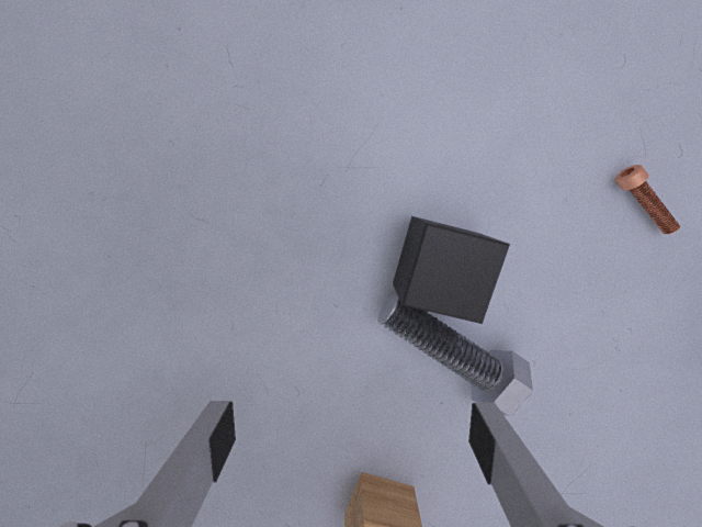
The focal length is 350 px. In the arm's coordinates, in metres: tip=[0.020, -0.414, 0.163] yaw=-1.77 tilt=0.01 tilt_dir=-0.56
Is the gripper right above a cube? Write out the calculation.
Cube: pixel (382, 504)
Going straight down, the gripper lands at: (351, 347)
Gap right in the image ≈ 0.019 m
Gap up in the image ≈ -0.089 m
Image right, in the arm's axes = (cos(yaw), sin(yaw)) = (cos(-1.77), sin(-1.77)) = (-0.198, -0.980)
Image up, in the arm's axes = (-sin(yaw), cos(yaw)) = (0.980, -0.198)
Move = gap right × image right + gap up × image up = 0.019 × (-0.198, -0.980) + (-0.089) × (0.980, -0.198) = (-0.091, -0.001) m
Target = tip + move = (0.020, -0.414) + (-0.091, -0.001) = (-0.071, -0.415) m
Distance to move = √((-0.091)² + (-0.001)²) = 0.091 m
Lined up (within 0.02 m)? 0.091 ≥ 0.02, so no
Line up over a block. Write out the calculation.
Block: pixel (449, 269)
Going straight down, the gripper lands at: (351, 347)
Gap right in the image ≈ 0.044 m
Gap up in the image ≈ 0.057 m
Image right, in the arm's axes = (cos(yaw), sin(yaw)) = (cos(-1.77), sin(-1.77)) = (-0.198, -0.980)
Image up, in the arm's axes = (-sin(yaw), cos(yaw)) = (0.980, -0.198)
Move = gap right × image right + gap up × image up = 0.044 × (-0.198, -0.980) + 0.057 × (0.980, -0.198) = (0.047, -0.054) m
Target = tip + move = (0.020, -0.414) + (0.047, -0.054) = (0.067, -0.468) m
Distance to move = √(0.047² + (-0.054)²) = 0.072 m
Lined up before moving (within 0.02 m)? 0.072 ≥ 0.02, so no
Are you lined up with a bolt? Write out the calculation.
Bolt: pixel (463, 356)
Going straight down, the gripper lands at: (351, 347)
Gap right in the image ≈ 0.059 m
Gap up in the image ≈ 0.008 m (measured parallel to the ground, though from here the point appears below the landing spot)
Image right, in the arm's axes = (cos(yaw), sin(yaw)) = (cos(-1.77), sin(-1.77)) = (-0.198, -0.980)
Image up, in the arm's axes = (-sin(yaw), cos(yaw)) = (0.980, -0.198)
Move = gap right × image right + gap up × image up = 0.059 × (-0.198, -0.980) + 0.008 × (0.980, -0.198) = (-0.004, -0.059) m
Target = tip + move = (0.020, -0.414) + (-0.004, -0.059) = (0.016, -0.473) m
Distance to move = √((-0.004)² + (-0.059)²) = 0.059 m
Lined up (within 0.02 m)? 0.059 ≥ 0.02, so no
